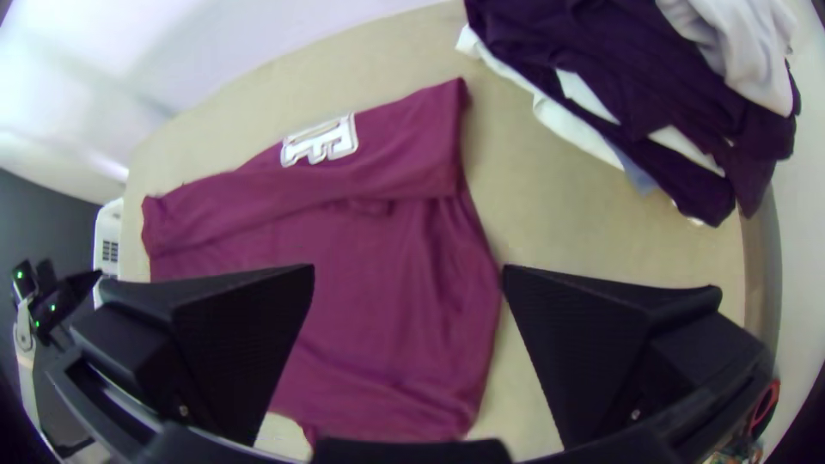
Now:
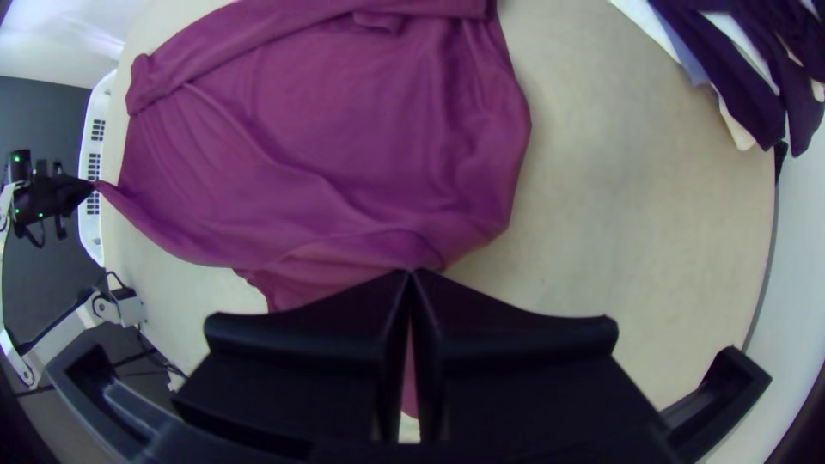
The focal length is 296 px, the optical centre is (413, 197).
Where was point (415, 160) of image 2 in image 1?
[419, 322]
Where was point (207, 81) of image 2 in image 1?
[226, 245]
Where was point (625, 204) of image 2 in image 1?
hidden
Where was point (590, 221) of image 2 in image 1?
hidden
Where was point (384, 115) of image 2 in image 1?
[389, 289]
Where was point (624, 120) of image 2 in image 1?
[582, 251]
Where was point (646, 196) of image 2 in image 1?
hidden
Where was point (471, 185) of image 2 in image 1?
[464, 335]
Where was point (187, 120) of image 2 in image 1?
hidden
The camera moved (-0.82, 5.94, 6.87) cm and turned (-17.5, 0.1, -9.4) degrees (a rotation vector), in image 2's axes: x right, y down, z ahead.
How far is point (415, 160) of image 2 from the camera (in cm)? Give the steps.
Same point in image 1: (419, 322)
Lens distortion: too large to triangulate
Estimated depth ≈ 20.8 cm
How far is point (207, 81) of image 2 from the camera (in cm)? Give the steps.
Same point in image 1: (226, 245)
Lens distortion: too large to triangulate
Estimated depth ≈ 26.5 cm
